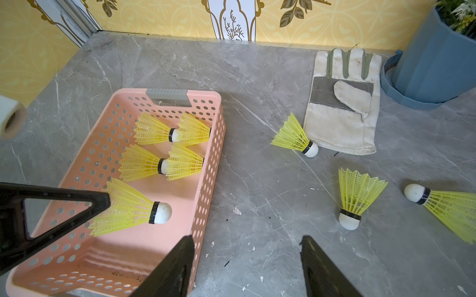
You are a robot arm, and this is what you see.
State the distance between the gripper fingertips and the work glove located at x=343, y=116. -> About 33.3cm
